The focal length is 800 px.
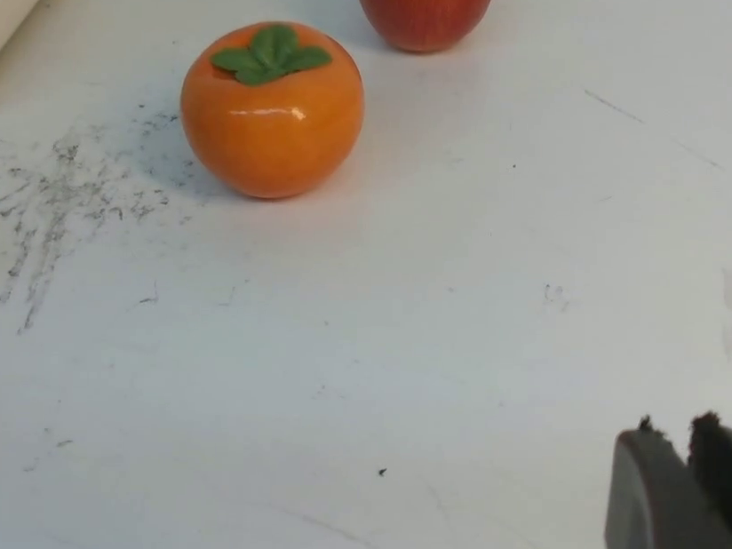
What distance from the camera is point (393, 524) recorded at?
24.8 cm

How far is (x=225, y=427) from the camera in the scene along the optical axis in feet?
0.912

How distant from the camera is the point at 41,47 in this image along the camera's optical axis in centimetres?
49.9

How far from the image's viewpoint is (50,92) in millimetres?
458

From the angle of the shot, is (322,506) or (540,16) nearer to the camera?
(322,506)

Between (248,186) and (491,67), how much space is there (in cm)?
17.8

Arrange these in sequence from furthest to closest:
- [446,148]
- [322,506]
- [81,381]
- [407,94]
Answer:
[407,94] > [446,148] > [81,381] > [322,506]

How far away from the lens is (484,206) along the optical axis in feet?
1.195

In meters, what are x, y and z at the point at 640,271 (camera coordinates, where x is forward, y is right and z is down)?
(0.328, 0.111, -0.001)

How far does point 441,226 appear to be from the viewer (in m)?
0.356

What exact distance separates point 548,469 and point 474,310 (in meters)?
0.076

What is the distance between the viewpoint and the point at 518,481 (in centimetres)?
25.8

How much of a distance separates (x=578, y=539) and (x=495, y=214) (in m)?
0.160

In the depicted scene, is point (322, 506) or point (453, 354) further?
point (453, 354)

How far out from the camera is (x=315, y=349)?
30.4 centimetres

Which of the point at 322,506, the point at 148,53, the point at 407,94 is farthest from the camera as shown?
the point at 148,53

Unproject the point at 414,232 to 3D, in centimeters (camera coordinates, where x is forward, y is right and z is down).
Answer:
(35.3, 2.1, -1.8)

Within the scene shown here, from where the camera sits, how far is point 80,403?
289mm

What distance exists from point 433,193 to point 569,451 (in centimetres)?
15.0

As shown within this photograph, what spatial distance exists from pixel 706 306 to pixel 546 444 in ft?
0.311

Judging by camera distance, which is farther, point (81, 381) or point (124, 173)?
point (124, 173)

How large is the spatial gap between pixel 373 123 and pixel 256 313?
14.6 centimetres

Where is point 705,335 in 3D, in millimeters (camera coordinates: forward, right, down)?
(302, 126, 23)
